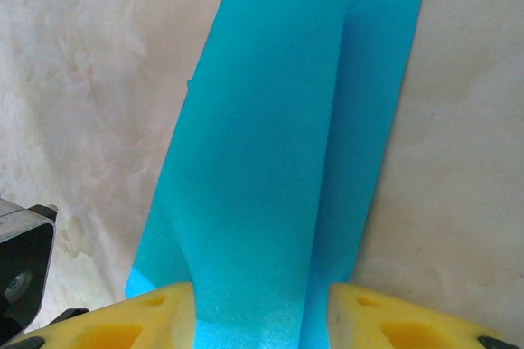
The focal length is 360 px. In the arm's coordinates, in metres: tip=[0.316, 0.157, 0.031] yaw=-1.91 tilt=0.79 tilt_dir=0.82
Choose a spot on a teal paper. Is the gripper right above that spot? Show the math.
Teal paper: pixel (229, 228)
Going straight down, the gripper lands at: (265, 298)
Gap right in the picture ~ -0.010 m
Gap up in the picture ~ 0.019 m
Picture right, in the arm's axes = (cos(yaw), sin(yaw)) = (cos(-1.91), sin(-1.91)) = (-0.333, -0.943)
Picture up, in the arm's axes = (-sin(yaw), cos(yaw)) = (0.943, -0.333)
Move = gap right * picture right + gap up * picture up = -0.010 * (-0.333, -0.943) + 0.019 * (0.943, -0.333) = (0.021, 0.003) m
Target = tip + move = (0.316, 0.157) + (0.021, 0.003) = (0.337, 0.160) m
Distance to move = sqrt(0.021**2 + 0.003**2) = 0.021 m
Lined up (within 0.02 m)? 0.021 >= 0.02, so no
